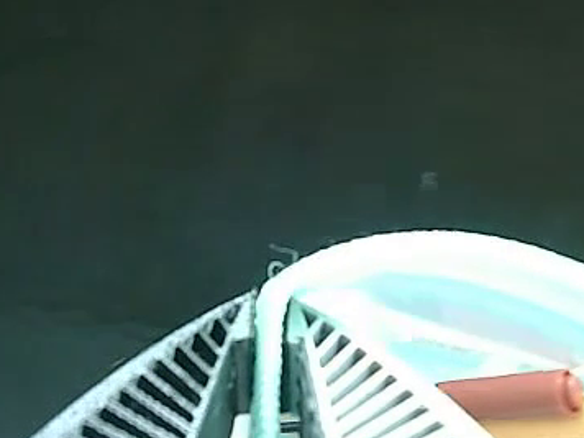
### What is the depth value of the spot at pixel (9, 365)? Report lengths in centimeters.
About 29.0 cm.

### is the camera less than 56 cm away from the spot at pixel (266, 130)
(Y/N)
Y

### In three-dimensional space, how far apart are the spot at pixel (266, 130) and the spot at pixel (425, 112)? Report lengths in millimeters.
Looks like 67 mm.

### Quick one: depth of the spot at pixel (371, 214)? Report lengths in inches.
I'd say 11.7 in.

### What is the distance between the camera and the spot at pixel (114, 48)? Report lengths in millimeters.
Roughly 330 mm.

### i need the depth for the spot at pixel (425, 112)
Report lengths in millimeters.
The camera is 309 mm from the spot at pixel (425, 112).

